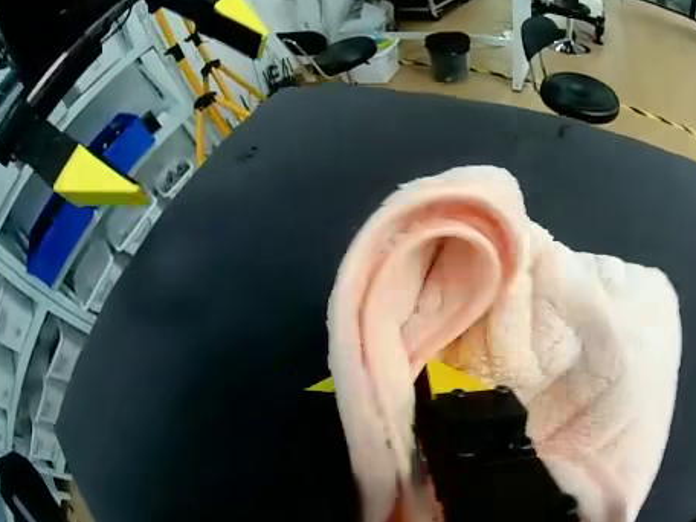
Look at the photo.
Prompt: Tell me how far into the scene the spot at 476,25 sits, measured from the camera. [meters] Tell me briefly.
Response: The spot at 476,25 has a depth from the camera of 2.005 m.

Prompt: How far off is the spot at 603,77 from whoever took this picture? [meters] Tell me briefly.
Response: The spot at 603,77 sits 1.316 m from the camera.

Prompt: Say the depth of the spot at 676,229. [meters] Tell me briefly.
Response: The range from the camera to the spot at 676,229 is 0.158 m.

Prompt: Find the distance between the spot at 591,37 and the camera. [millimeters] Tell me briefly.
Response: The camera is separated from the spot at 591,37 by 1573 mm.

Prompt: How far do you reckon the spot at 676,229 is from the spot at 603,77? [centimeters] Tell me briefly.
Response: Going straight from the spot at 676,229 to the spot at 603,77 covers 211.5 cm.

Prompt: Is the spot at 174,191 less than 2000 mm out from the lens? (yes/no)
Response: yes

